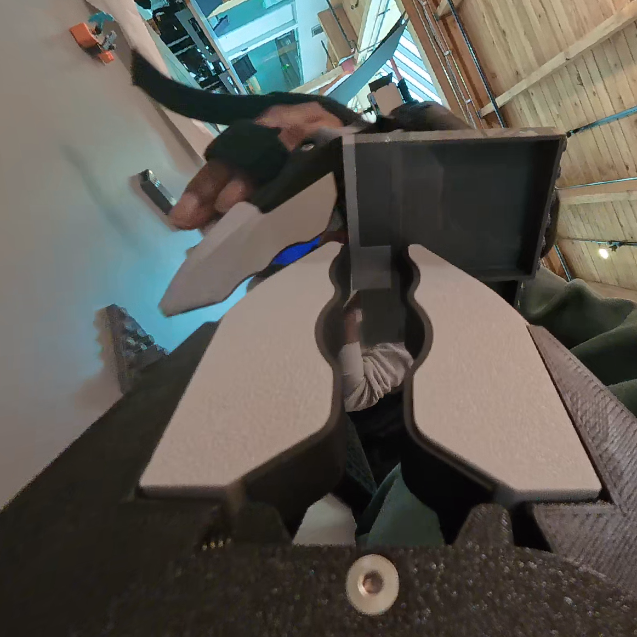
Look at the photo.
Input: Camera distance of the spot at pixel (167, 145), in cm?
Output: 46.6 cm
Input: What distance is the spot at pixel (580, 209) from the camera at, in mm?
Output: 4348 mm
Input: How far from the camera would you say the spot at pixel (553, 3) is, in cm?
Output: 324.7 cm
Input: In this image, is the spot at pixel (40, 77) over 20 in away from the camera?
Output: No
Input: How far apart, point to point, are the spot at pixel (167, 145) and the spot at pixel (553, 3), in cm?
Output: 434.0 cm
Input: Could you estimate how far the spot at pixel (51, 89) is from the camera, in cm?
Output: 26.8 cm
